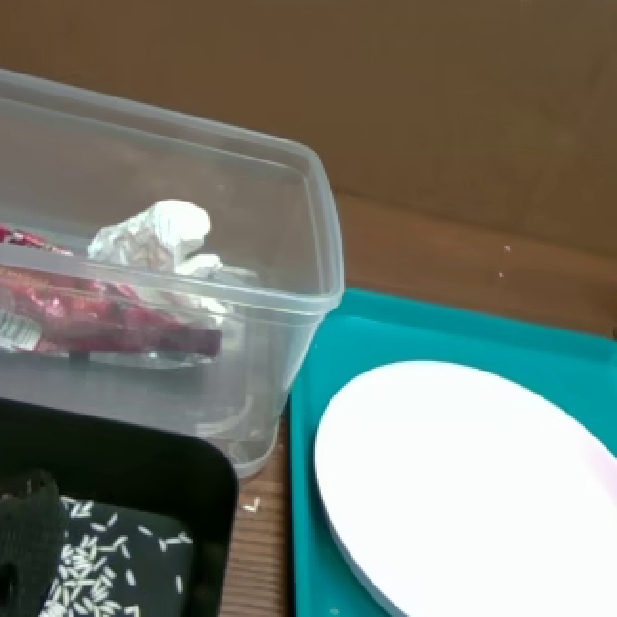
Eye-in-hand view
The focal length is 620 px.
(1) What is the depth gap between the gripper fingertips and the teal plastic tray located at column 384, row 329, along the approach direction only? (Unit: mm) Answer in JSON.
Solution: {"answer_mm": 313}
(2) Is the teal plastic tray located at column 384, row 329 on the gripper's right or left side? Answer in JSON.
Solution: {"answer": "right"}
